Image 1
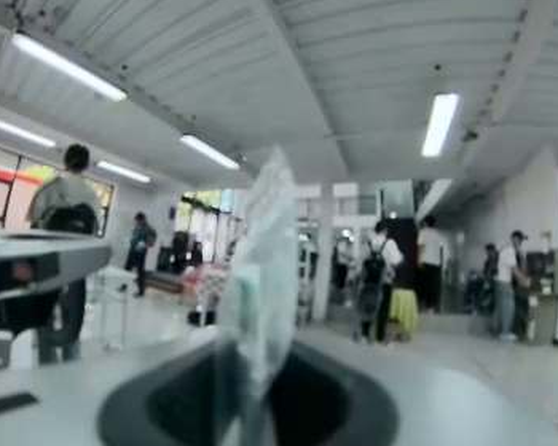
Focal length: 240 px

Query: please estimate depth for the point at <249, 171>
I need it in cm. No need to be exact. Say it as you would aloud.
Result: four hundred seventy-three centimetres
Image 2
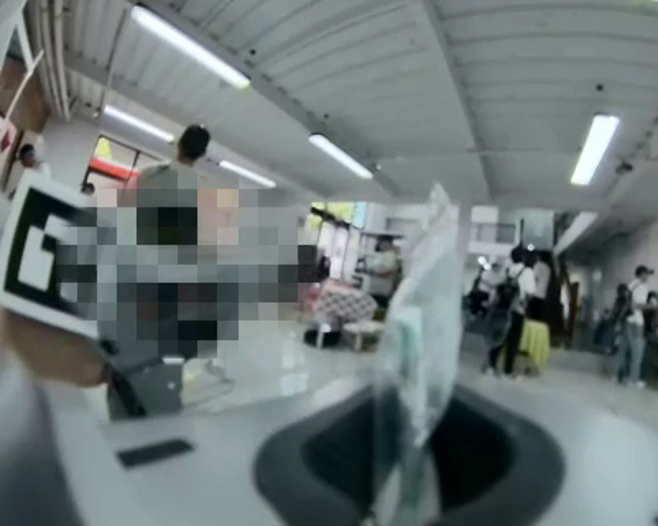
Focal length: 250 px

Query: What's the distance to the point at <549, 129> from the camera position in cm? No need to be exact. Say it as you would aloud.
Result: one hundred sixty-four centimetres
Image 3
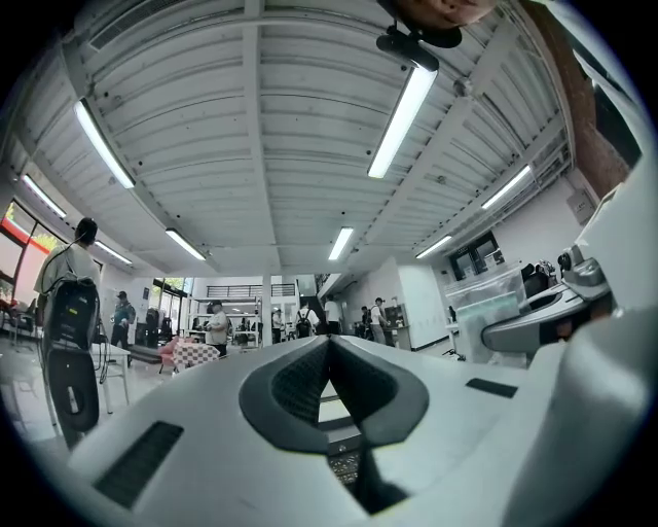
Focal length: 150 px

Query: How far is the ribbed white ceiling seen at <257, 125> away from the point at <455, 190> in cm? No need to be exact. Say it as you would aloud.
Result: three hundred twenty-seven centimetres
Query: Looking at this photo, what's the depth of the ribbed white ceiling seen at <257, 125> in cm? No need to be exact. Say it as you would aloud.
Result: one hundred six centimetres
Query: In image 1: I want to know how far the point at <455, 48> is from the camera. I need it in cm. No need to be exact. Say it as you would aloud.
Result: one hundred fifty-five centimetres
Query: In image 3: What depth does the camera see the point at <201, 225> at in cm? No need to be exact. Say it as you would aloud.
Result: two hundred thirty-nine centimetres
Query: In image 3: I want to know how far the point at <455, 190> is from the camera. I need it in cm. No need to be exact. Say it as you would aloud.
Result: two hundred twenty-seven centimetres
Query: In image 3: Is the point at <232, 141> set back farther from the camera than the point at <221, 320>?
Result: no
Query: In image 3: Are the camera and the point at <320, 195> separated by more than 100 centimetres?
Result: yes
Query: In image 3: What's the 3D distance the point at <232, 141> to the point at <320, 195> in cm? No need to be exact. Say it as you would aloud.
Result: one hundred thirty-nine centimetres
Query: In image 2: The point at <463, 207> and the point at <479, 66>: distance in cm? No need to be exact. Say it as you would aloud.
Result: two hundred seventy-seven centimetres
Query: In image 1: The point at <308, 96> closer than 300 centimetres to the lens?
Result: yes
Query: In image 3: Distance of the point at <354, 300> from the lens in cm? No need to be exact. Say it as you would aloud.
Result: six hundred three centimetres
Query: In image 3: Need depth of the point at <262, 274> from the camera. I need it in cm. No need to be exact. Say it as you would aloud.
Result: four hundred thirty-six centimetres
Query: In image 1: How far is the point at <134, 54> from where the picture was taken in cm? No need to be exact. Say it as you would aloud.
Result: one hundred eighty-one centimetres
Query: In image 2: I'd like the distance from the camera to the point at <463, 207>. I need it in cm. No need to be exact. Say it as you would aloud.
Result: three hundred eighty-one centimetres
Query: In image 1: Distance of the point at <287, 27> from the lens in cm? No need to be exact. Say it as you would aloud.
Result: one hundred sixty-two centimetres
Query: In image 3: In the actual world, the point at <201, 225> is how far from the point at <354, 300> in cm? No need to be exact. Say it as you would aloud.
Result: five hundred forty-eight centimetres
